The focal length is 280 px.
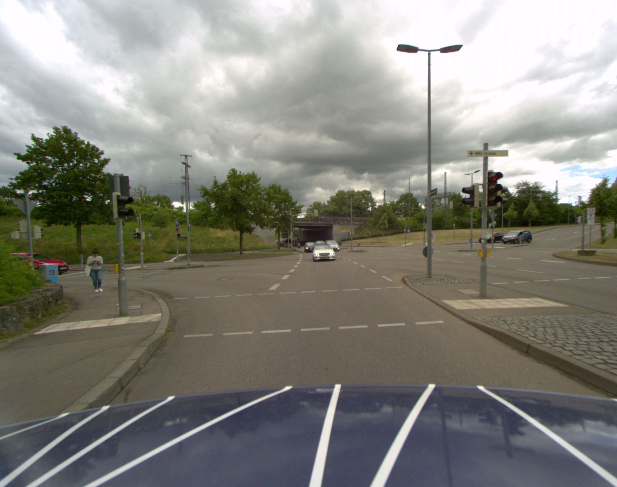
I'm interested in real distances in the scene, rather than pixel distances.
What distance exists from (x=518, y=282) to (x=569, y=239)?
1554 inches

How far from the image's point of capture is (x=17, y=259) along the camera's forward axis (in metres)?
8.52

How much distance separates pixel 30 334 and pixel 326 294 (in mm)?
6743

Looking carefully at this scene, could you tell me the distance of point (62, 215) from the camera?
27317mm

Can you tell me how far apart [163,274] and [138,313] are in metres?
12.2

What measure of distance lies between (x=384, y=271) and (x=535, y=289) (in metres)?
6.62

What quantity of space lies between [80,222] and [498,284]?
36.2 meters

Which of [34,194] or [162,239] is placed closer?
[34,194]

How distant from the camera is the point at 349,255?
27522 mm

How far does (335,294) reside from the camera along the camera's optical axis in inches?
356

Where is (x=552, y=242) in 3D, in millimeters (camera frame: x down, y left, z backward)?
(-96, -30116, -30879)

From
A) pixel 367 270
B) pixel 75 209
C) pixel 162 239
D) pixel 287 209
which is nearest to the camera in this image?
pixel 367 270

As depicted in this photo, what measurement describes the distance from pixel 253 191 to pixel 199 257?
31.3 feet

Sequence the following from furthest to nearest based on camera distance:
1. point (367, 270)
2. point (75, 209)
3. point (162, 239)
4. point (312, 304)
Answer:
point (162, 239)
point (75, 209)
point (367, 270)
point (312, 304)

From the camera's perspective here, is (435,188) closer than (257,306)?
No

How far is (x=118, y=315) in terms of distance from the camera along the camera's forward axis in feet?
25.7

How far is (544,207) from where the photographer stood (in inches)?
2738

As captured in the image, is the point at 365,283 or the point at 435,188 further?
the point at 365,283

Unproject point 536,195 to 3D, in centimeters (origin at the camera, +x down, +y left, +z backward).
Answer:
(-1359, -6475, -7178)

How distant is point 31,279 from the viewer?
8209 millimetres

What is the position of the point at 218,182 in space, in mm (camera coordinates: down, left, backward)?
(-6290, 8985, -29823)

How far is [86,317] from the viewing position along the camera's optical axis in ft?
25.5

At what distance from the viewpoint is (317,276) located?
14.0m
